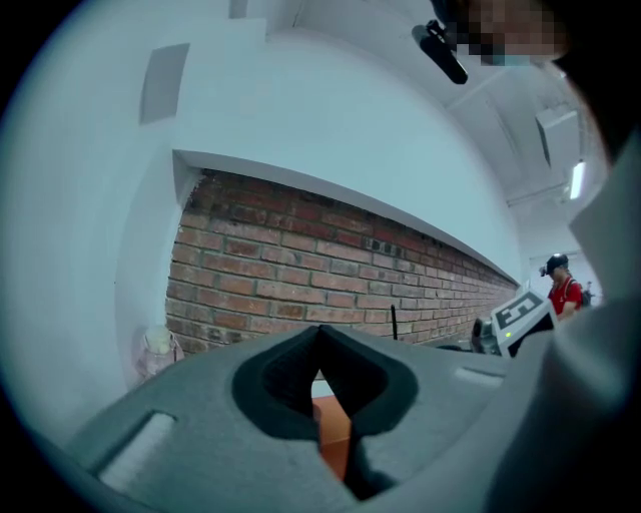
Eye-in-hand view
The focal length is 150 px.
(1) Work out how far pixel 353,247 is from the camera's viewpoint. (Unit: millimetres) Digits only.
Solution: 576
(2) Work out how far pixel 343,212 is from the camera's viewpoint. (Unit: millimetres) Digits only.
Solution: 577
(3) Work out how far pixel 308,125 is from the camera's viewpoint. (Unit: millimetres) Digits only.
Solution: 400
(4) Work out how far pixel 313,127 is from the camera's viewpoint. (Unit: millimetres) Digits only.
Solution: 405
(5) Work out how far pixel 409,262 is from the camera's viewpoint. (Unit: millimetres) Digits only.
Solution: 668
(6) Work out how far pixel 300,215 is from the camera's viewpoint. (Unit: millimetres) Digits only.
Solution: 523
